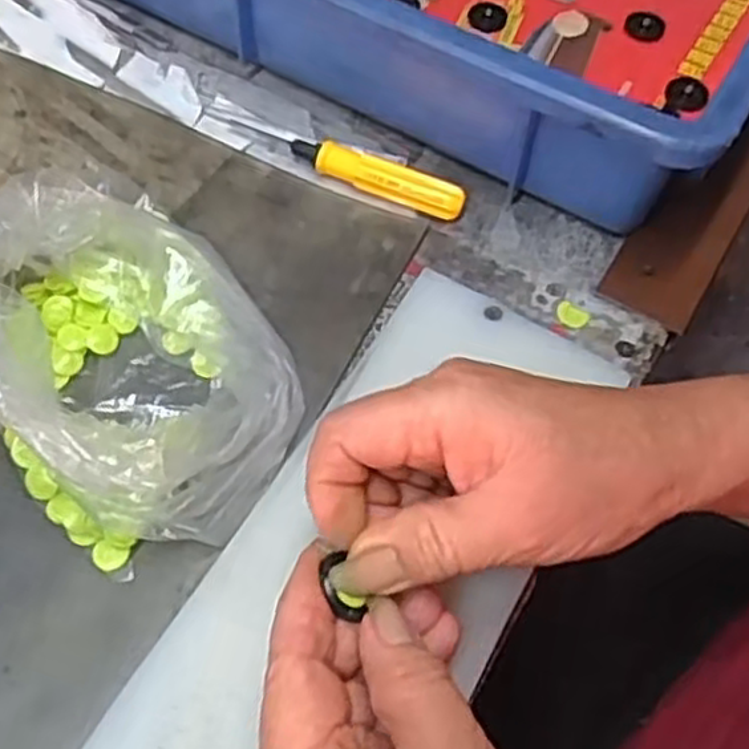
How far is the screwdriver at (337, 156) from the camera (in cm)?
41.8
